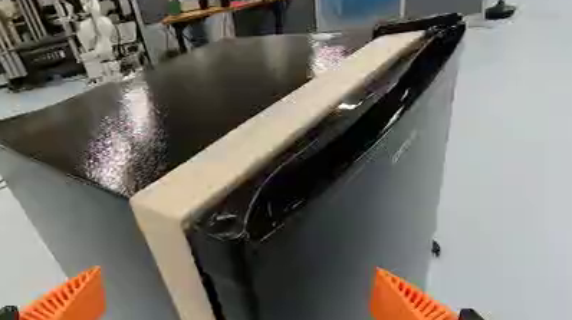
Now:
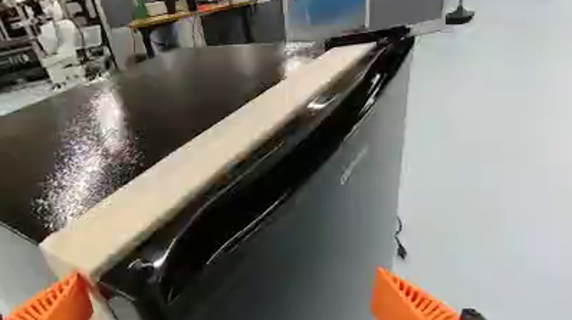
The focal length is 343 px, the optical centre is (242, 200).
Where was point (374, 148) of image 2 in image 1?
[423, 131]
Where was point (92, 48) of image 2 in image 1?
[127, 44]
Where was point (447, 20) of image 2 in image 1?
[487, 15]
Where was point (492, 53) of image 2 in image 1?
[534, 49]
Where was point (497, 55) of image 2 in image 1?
[540, 51]
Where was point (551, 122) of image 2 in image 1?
out of view
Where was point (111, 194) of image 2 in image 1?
[192, 156]
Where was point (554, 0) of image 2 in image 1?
out of view
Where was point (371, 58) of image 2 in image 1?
[421, 45]
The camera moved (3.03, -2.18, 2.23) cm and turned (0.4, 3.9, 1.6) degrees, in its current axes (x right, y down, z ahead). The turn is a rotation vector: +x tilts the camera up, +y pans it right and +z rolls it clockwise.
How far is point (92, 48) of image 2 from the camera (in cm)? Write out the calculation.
Match in image 1: (127, 44)
Lens distortion: small
Without the rotation = (127, 44) rotated by (-0.4, -3.9, -1.6) degrees = (96, 47)
Parallax in x = 96 - 92 = 4 px, too small to triangulate
Estimated depth ~ 261.1 cm
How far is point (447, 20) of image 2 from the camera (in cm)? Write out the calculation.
Match in image 1: (487, 15)
Lens distortion: small
Without the rotation = (487, 15) rotated by (-0.4, -3.9, -1.6) degrees = (448, 20)
Parallax in x = 448 - 447 = 1 px, too small to triangulate
Estimated depth ~ 379.0 cm
